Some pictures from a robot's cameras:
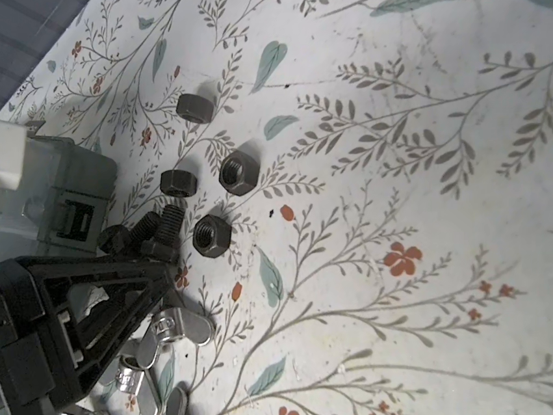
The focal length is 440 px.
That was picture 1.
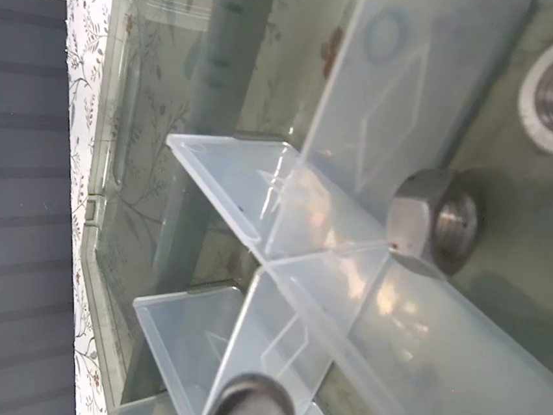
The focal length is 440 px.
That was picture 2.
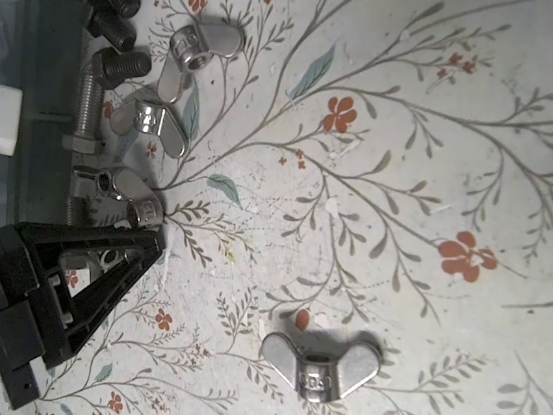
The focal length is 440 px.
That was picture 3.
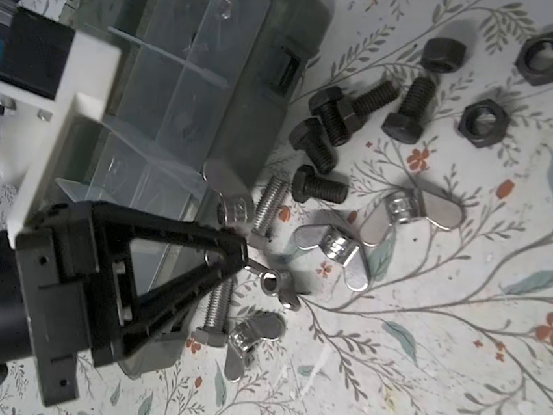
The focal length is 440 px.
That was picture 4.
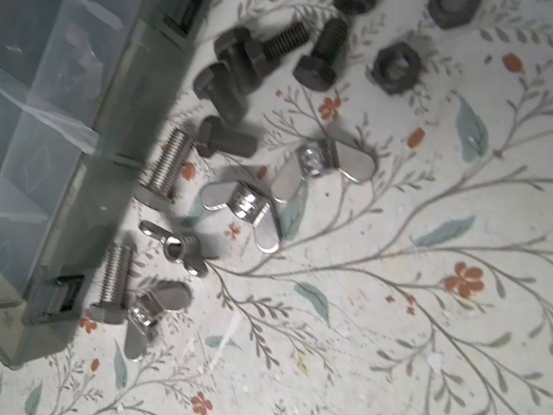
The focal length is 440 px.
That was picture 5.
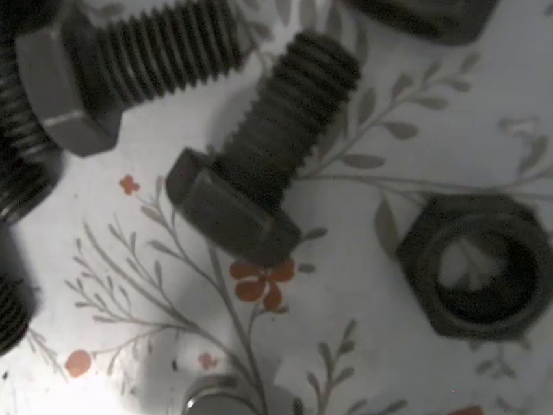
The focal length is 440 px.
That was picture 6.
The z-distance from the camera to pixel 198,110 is eighty-four millimetres.
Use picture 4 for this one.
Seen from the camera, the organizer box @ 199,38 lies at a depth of three hundred sixteen millimetres.
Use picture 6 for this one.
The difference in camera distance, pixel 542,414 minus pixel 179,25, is twenty-one millimetres.
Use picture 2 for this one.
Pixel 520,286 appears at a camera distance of one hundred twenty millimetres.
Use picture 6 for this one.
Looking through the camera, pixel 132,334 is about ninety-seven millimetres away.
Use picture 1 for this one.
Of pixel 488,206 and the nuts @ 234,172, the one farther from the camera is the nuts @ 234,172.
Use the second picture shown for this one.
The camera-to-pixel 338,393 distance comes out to one hundred sixty-seven millimetres.
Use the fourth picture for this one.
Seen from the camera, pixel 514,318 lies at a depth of two hundred thirty-seven millimetres.
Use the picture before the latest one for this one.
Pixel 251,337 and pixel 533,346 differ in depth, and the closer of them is pixel 533,346.
